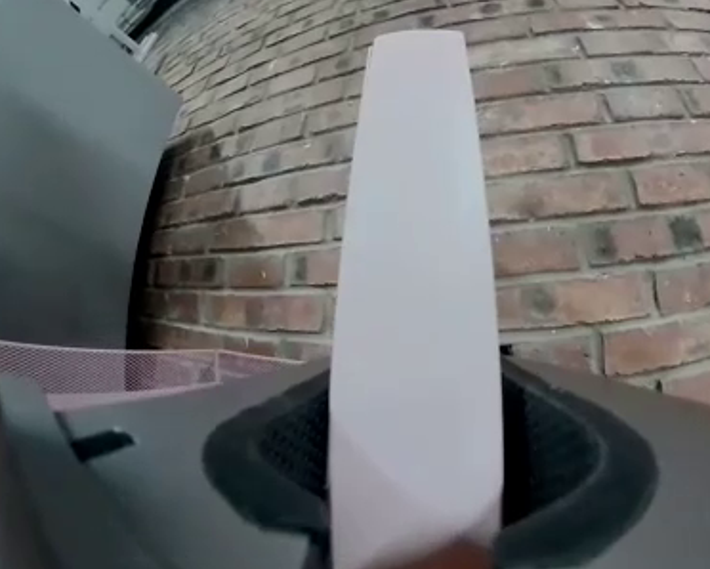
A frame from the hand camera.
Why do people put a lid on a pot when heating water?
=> The lid keeps heat in, so the water boils sooner.
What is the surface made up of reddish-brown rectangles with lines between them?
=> A brick-patterned surface
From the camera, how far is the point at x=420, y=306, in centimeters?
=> About 7.8 cm from the camera.
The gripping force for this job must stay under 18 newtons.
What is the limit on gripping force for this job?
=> 18 newtons
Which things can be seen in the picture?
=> A long pale object, dark gripper pads, a brick-patterned surface, a grey panel and some pinkish mesh.
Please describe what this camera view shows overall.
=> A long, pale, flat-sided object stands upright in the middle of the view, between two dark gripper pads. Behind it is a surface with a reddish-brown brick pattern. A plain grey panel is on the left, with some pinkish mesh below it.
